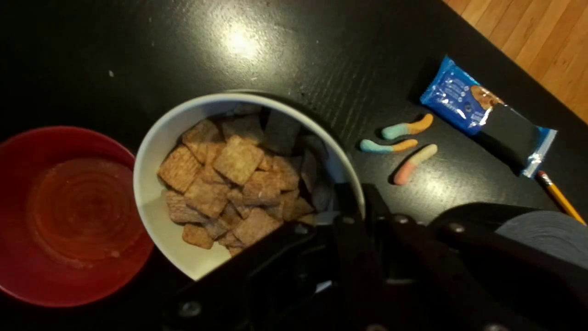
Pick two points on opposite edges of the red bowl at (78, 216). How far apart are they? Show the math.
Actual size: about 12.6 cm
Edges: (76, 127), (76, 305)
Size in the image = 305 - 127 = 178 px
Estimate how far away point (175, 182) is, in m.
0.182
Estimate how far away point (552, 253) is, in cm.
29.8
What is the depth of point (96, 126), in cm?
27.7
